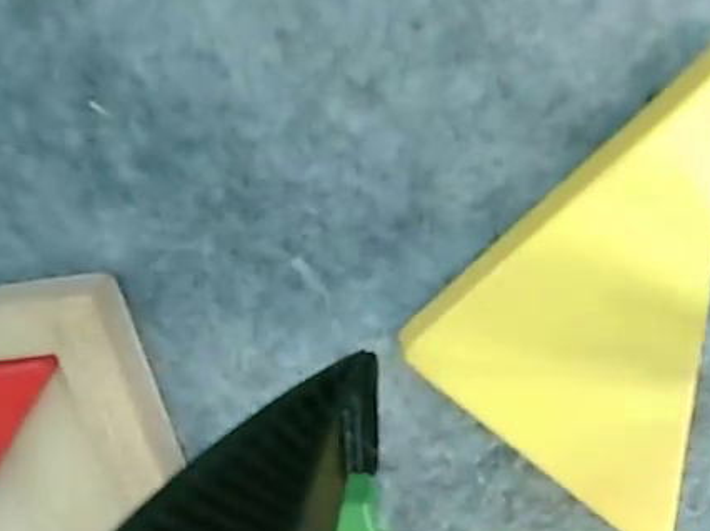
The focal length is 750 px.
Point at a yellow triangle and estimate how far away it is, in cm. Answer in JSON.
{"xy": [612, 337], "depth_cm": 12.4}
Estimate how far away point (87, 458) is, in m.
0.14
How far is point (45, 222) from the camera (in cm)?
12.6
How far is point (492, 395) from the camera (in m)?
0.13
